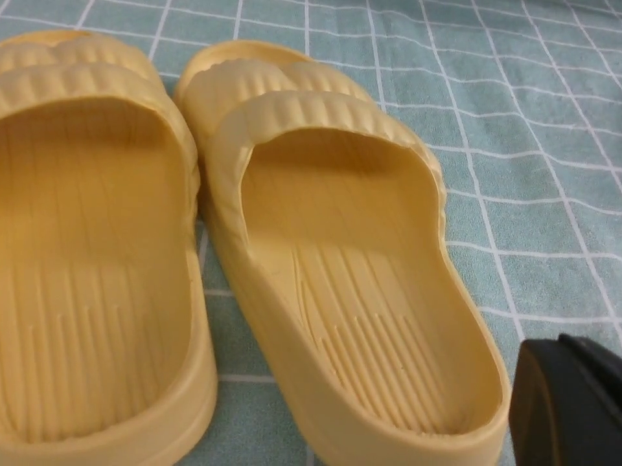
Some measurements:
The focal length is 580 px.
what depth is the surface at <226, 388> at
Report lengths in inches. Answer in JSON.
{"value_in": 8}

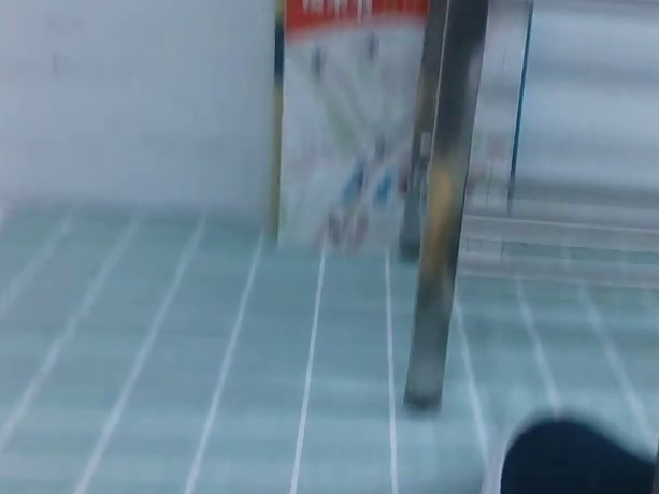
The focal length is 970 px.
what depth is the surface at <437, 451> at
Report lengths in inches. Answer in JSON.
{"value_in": 18}

